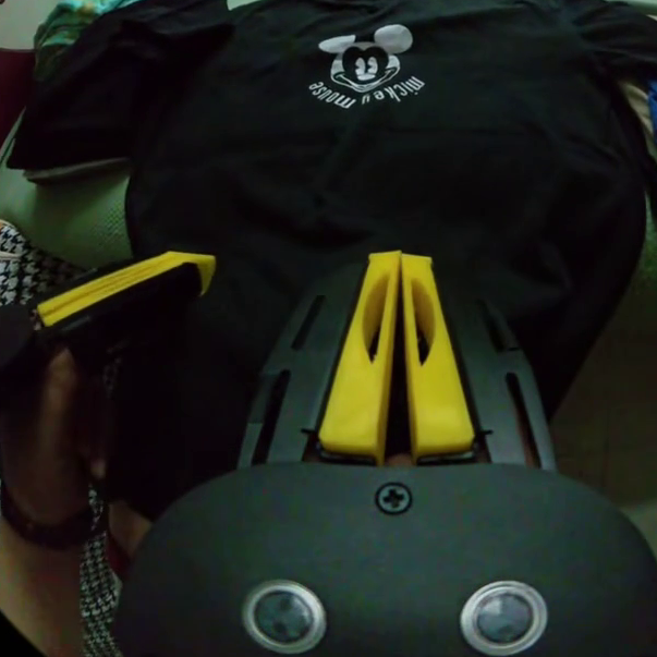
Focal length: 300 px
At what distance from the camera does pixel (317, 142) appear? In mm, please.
About 245 mm from the camera.
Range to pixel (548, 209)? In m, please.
Its depth is about 0.176 m.
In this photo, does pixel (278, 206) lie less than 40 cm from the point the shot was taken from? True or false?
true
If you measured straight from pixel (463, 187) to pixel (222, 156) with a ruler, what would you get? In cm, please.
Looks like 24.2 cm.
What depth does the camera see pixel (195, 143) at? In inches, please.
It's roughly 11.6 in from the lens.
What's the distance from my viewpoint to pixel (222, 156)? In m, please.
About 0.279 m.
